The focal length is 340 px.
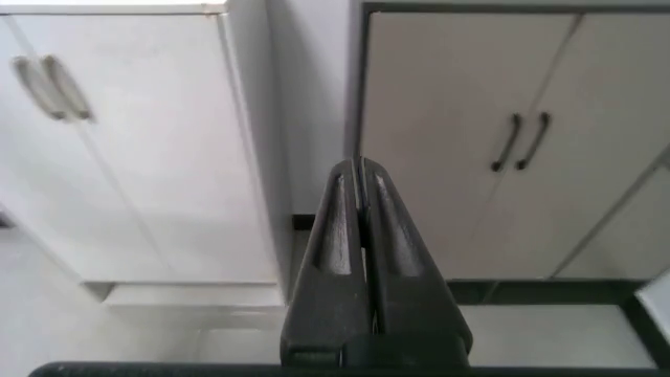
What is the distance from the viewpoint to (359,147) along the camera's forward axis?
57.2cm

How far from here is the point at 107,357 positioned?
811 mm
